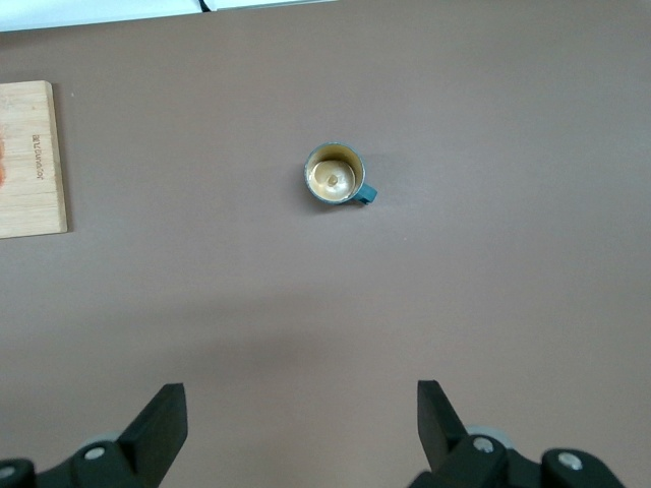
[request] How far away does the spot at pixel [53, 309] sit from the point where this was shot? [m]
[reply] 0.636 metres
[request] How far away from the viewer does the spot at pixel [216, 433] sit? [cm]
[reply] 64.1 centimetres
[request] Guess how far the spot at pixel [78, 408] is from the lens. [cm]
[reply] 64.1 centimetres
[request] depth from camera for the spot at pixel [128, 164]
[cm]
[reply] 62.8 centimetres
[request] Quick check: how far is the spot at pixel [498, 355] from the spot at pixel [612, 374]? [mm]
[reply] 191 millimetres
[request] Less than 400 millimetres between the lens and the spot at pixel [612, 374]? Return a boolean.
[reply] False
